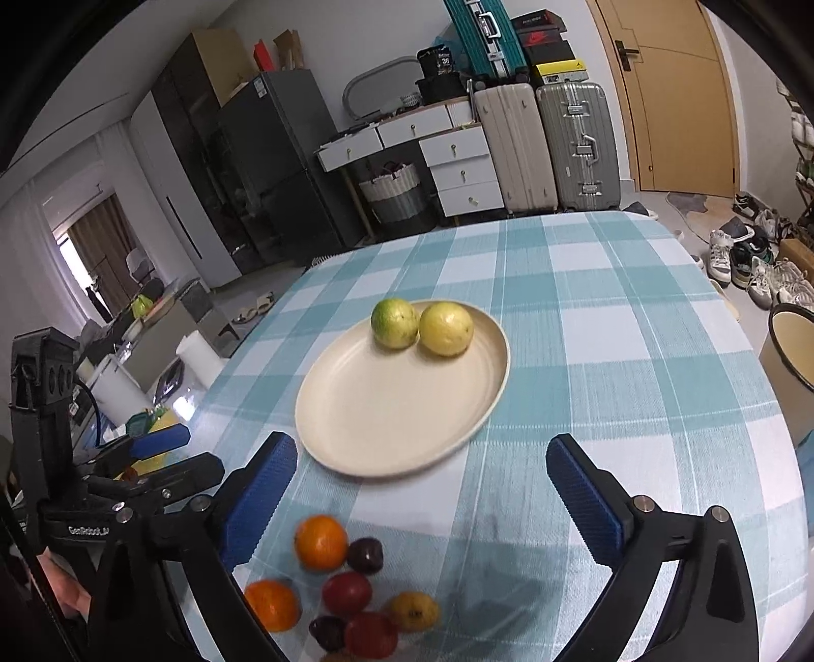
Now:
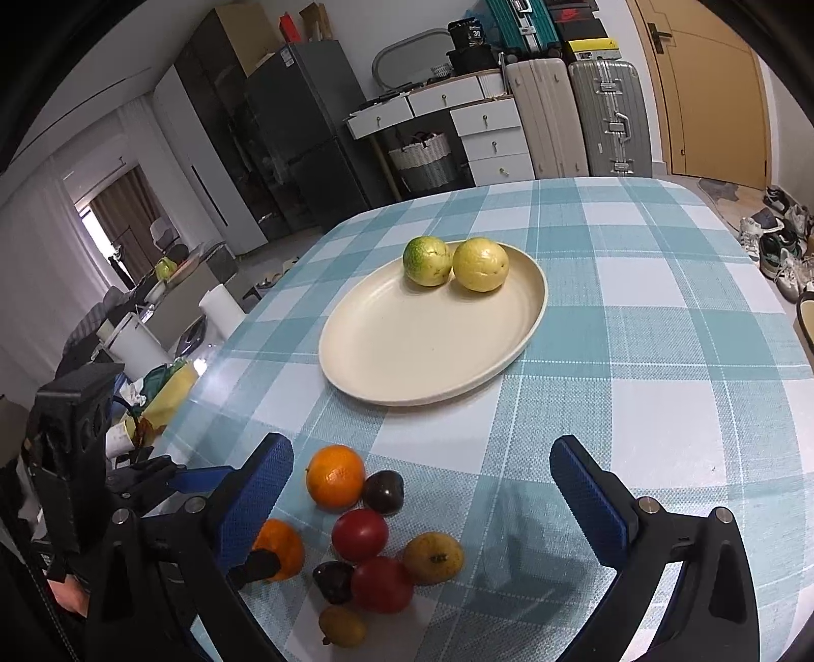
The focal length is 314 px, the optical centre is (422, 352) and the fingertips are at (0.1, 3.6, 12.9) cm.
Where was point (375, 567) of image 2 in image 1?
[364, 620]
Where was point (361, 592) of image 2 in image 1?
[353, 642]
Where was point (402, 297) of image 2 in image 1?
[372, 360]
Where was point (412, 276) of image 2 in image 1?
[380, 339]
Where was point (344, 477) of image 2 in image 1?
[329, 542]
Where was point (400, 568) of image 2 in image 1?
[385, 620]
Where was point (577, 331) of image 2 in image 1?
[540, 393]
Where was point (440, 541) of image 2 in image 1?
[417, 598]
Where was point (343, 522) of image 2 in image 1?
[332, 583]
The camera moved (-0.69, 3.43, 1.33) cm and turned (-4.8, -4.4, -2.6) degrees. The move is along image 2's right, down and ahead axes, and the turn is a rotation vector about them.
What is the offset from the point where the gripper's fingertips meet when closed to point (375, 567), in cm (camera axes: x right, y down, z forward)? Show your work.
Same point in image 1: (364, 620)
Lens distortion: too large to triangulate
Estimated depth ≈ 12.6 cm
Right of the camera ≈ -2.3 cm
Down from the camera ≈ 10.5 cm
Offset = (right, down, depth) - fingertips = (-2.3, 10.5, 12.6) - (0.1, 3.6, 12.9) = (-2.4, 6.9, -0.3) cm
Between the fingers? no
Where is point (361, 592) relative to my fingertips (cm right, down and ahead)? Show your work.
Same point in image 1: (353, 642)
Lens distortion: too large to triangulate
Estimated depth ≈ 11.7 cm
Right of the camera ≈ -3.0 cm
Down from the camera ≈ 11.7 cm
Offset = (right, down, depth) - fingertips = (-3.0, 11.7, 11.7) - (0.1, 3.6, 12.9) = (-3.1, 8.1, -1.2) cm
Between the fingers? no
